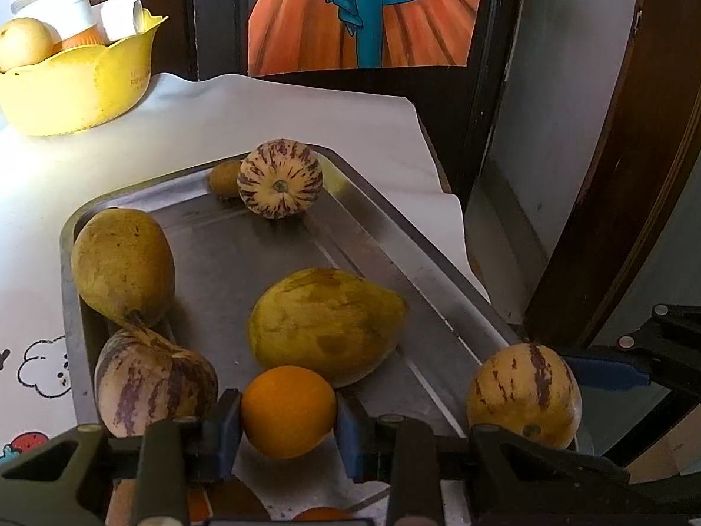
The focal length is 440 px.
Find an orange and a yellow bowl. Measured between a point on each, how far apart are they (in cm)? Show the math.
Orange: pixel (288, 412), depth ≈ 13.3 cm
Yellow bowl: pixel (77, 86), depth ≈ 33.3 cm
Gap in the image plane ≈ 29.8 cm
Depth gap = 33.3 - 13.3 = 20.0 cm
Total distance = √(gap in the image plane² + depth gap²) = √(29.8² + 20.0²) = 35.9 cm
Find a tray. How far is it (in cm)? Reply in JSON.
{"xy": [225, 252], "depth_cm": 26.0}
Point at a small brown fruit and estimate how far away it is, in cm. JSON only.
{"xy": [225, 178], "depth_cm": 28.9}
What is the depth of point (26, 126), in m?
0.361
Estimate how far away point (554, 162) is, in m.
1.041
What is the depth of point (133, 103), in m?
0.407
